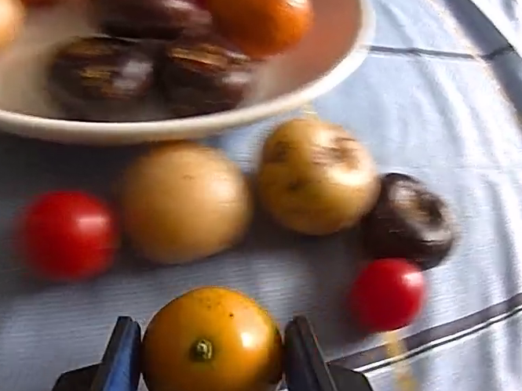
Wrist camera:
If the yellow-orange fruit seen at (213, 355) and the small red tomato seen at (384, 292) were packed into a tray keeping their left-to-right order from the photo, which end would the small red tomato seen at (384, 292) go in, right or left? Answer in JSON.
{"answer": "right"}
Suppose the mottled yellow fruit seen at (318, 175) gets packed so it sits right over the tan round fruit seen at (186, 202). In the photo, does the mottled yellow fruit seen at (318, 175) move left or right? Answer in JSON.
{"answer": "left"}
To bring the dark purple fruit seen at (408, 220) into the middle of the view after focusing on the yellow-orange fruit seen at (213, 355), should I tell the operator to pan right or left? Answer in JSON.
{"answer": "right"}
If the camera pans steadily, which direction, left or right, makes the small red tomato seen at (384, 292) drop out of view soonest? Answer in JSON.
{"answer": "left"}
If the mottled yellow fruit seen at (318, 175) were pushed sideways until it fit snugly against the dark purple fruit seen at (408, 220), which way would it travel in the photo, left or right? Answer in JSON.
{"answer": "right"}
